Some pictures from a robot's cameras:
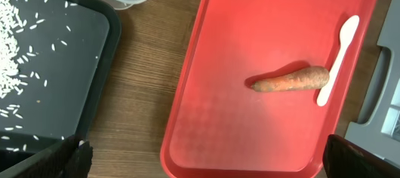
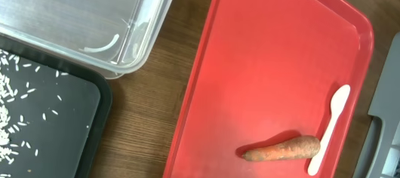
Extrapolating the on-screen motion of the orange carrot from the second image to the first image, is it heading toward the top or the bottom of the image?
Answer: The top.
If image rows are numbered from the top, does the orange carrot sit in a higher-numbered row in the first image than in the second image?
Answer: No.
